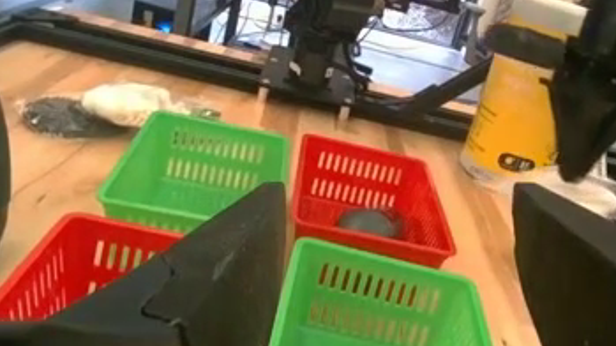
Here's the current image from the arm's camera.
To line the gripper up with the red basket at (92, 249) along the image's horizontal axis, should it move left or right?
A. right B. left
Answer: B
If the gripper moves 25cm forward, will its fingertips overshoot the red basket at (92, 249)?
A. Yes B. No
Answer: A
